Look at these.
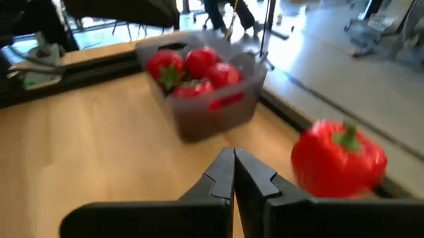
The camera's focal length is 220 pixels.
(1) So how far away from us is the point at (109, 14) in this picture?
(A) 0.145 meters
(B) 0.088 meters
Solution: (A) 0.145 meters
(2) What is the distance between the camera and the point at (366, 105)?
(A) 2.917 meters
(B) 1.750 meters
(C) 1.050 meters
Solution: (B) 1.750 meters
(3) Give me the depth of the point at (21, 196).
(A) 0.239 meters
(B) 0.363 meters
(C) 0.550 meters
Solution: (A) 0.239 meters
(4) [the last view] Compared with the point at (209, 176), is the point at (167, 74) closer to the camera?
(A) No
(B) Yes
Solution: (A) No
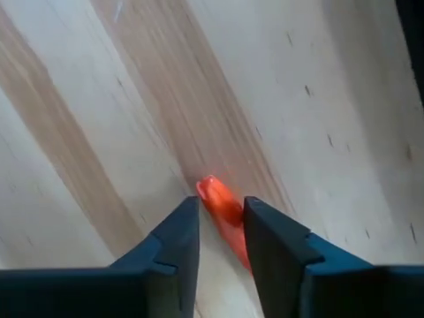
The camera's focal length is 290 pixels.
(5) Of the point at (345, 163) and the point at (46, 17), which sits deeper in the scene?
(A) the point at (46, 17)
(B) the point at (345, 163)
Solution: (B) the point at (345, 163)
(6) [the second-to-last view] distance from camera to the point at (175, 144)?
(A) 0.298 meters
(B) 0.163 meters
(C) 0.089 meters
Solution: (A) 0.298 meters
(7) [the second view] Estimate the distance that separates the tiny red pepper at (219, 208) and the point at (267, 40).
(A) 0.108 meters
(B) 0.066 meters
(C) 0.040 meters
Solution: (B) 0.066 meters
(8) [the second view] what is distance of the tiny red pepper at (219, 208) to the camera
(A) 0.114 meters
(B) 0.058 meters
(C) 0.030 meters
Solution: (A) 0.114 meters
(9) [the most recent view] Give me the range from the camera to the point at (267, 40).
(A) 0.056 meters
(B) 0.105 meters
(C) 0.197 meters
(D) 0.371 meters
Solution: (B) 0.105 meters
